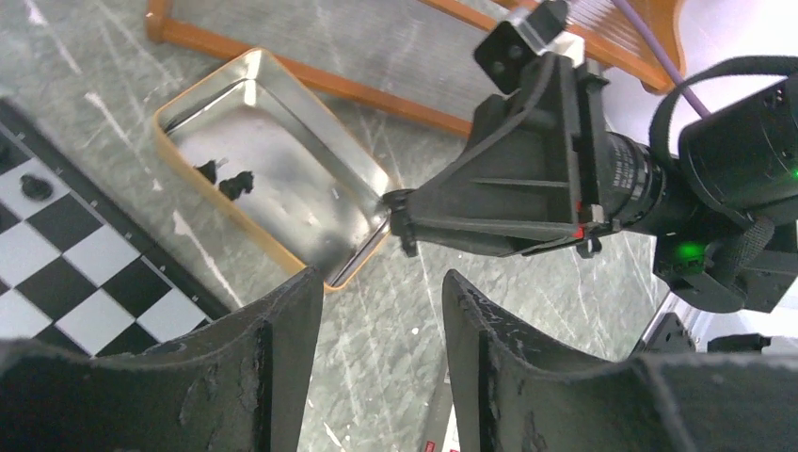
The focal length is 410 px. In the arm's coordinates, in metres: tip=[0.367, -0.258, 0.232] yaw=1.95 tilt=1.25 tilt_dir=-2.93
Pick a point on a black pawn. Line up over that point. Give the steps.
Black pawn: at (37, 188)
Going straight down, the gripper lands at: (272, 325)
Gap right in the picture ≈ -0.169 m
Gap up in the picture ≈ 0.079 m
Picture right, in the arm's axes = (cos(yaw), sin(yaw)) = (cos(1.95), sin(1.95)) = (-0.370, 0.929)
Picture up, in the arm's axes = (-sin(yaw), cos(yaw)) = (-0.929, -0.370)
Move = gap right × picture right + gap up × picture up = -0.169 × (-0.370, 0.929) + 0.079 × (-0.929, -0.370) = (-0.011, -0.186) m
Target = tip + move = (0.367, -0.258) + (-0.011, -0.186) = (0.356, -0.444) m
Distance to move = √((-0.011)² + (-0.186)²) = 0.186 m
Lined up before moving (within 0.02 m)? 0.186 ≥ 0.02, so no
